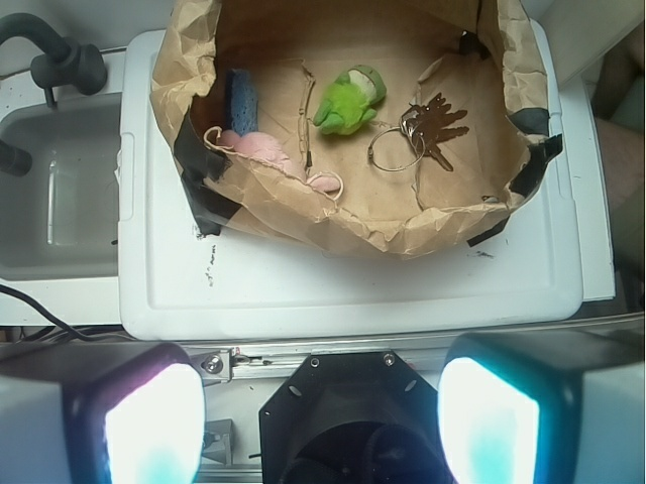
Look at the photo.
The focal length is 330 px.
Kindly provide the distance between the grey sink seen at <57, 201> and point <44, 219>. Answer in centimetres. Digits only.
2.1
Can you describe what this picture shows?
A brown paper bag with its top open sits on a white surface beside a sink, holding a green plush toy, a bunch of keys, a blue sponge-like block and a pink item, with parts of the gripper at the bottom of the view.
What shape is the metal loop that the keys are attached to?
The metal loop is a round ring.
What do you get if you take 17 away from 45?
Taking 17 away from 45 leaves 28.
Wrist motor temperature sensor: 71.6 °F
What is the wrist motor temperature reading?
71.6 °F
